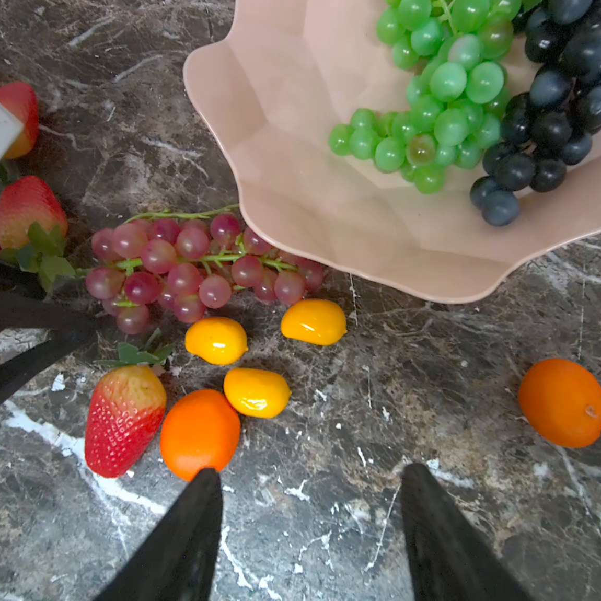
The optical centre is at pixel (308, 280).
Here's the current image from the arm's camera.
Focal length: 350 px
Q1. Locate the tangerine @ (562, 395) in 3D relative to the camera. Output x, y, z in inches, where the axes are x right, y down, z forward.
A1. [5.2, 2.2, 7.3]

